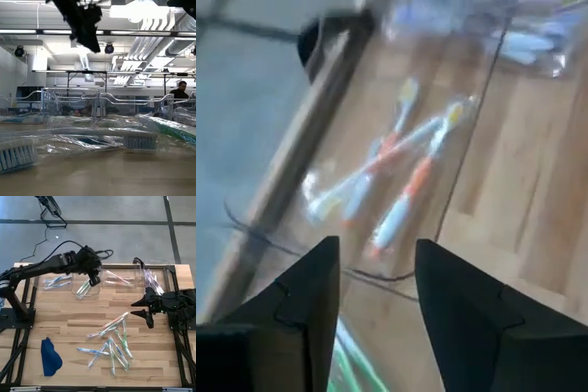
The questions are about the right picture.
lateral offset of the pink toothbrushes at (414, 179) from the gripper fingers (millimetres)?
58 millimetres to the right.
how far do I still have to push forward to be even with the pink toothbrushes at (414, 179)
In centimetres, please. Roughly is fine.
25 centimetres.
